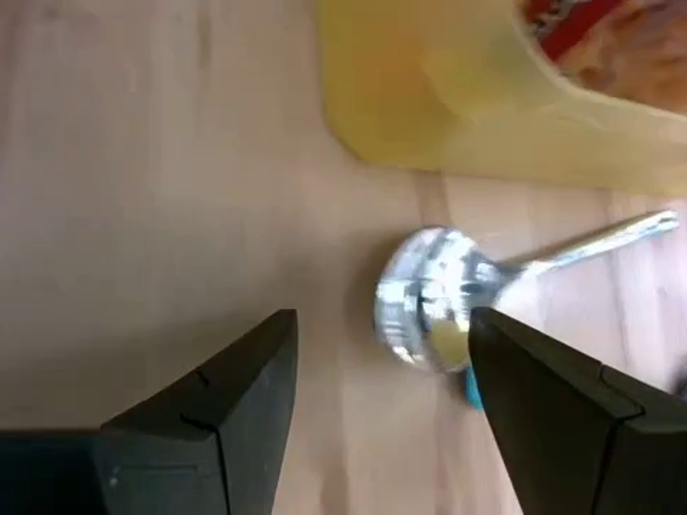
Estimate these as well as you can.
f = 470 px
Distance of the spoon bowl at (427, 299) from the lens? No need to be exact. Spell it out.
Five inches.
Which of these two is further from the camera: the spot at (577, 439), the spot at (146, 308)?
The spot at (146, 308).
Estimate the real-world distance between the spot at (27, 365) and the spoon bowl at (427, 299). No need to be exact. Spell it out.
Three inches.
Distance from camera: which is greater, the spot at (27, 365) or the spot at (193, 29)?
The spot at (193, 29).
Quick one: depth of the spot at (503, 295)? No need to be exact. Spell it out.
Five inches.
What depth does the camera see the spot at (481, 122) at? No need to be exact. Spell it out.
Four inches.
Give me the depth of the spot at (99, 384). No need to be exact. Spell it out.
Four inches.
